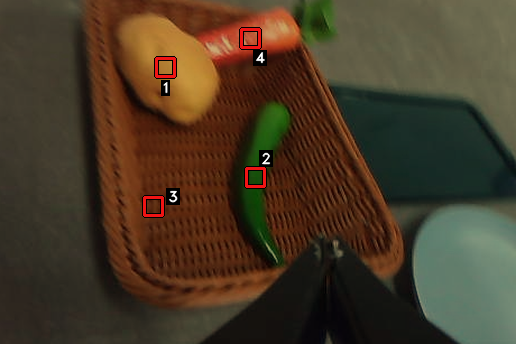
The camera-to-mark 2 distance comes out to thirty-eight centimetres.
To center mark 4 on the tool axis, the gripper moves seven centimetres to the left and one centimetre up.
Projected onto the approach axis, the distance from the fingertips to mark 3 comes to twenty centimetres.
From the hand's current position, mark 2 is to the left.
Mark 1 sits twenty-nine centimetres from the gripper's fingertips.
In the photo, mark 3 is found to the left of the gripper.
